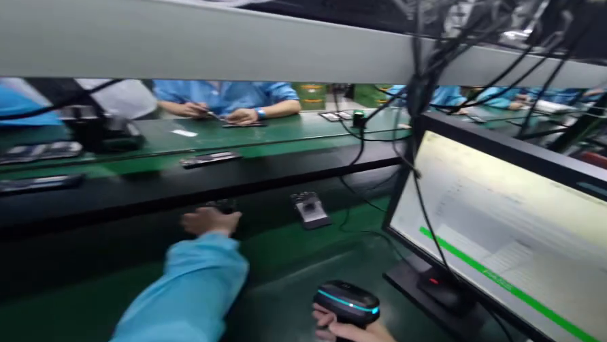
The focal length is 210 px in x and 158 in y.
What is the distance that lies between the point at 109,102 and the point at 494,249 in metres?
1.686

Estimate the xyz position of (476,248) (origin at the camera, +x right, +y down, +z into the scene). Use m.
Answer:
(0.224, 0.136, 0.215)

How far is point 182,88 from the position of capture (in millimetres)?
1263

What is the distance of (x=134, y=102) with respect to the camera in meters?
1.491

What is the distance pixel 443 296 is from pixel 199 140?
1.019m

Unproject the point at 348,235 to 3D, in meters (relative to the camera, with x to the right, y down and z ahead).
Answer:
(0.100, 0.199, 0.478)

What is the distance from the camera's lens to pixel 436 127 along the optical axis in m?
0.205

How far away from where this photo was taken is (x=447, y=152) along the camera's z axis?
205mm

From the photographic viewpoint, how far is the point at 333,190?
2.059 feet

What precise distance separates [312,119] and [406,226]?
1082 millimetres

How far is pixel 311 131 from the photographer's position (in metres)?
1.238

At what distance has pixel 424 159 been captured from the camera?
238mm

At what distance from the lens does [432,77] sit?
8.17 inches

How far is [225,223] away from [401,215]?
363 millimetres

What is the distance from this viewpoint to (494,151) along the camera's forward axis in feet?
0.520

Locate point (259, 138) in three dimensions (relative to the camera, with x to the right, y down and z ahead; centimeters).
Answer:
(-15.0, -16.4, 98.8)
